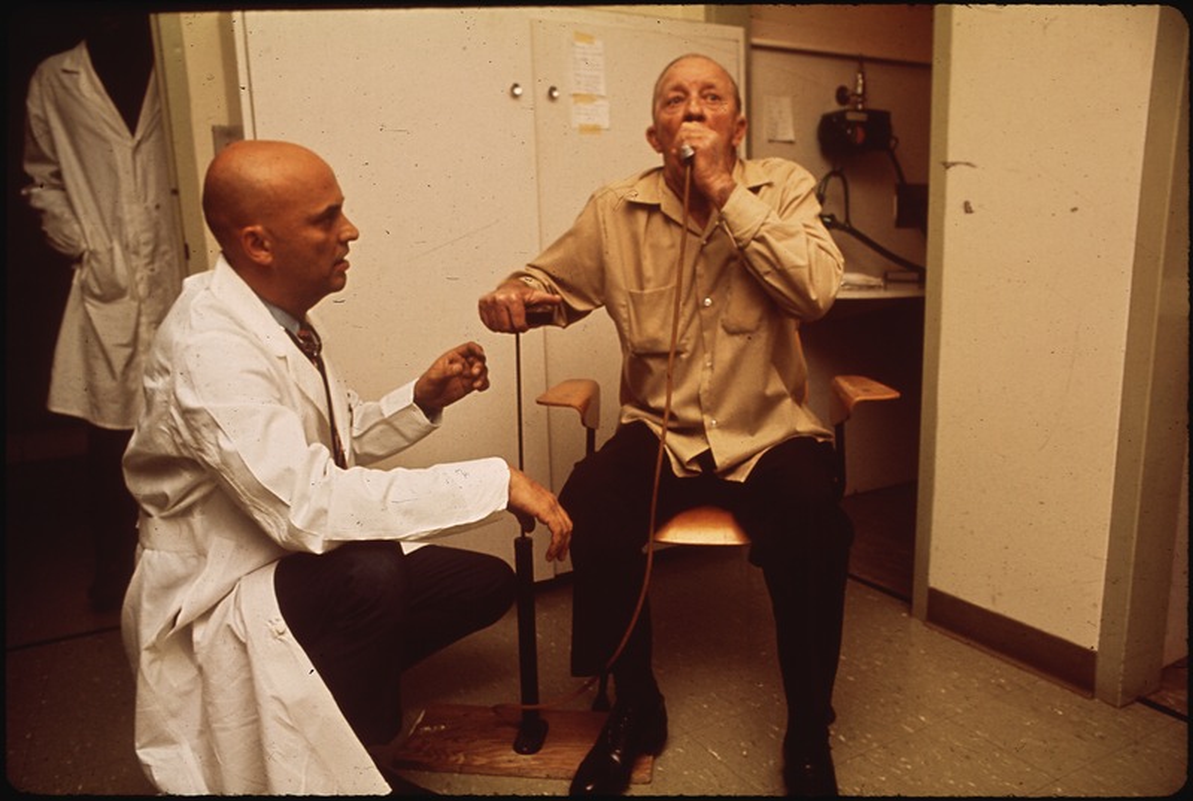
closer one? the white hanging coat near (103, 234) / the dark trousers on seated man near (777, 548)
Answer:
the dark trousers on seated man
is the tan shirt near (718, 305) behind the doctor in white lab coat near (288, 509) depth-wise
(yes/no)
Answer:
yes
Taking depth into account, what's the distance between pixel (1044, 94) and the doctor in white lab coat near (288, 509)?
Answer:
around 1.52 metres
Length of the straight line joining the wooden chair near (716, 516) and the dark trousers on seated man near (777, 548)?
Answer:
around 0.14 metres
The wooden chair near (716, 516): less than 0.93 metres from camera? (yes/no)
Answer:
no
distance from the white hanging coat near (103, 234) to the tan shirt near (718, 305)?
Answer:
around 1.50 metres
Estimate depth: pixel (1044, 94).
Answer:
around 1.91 metres
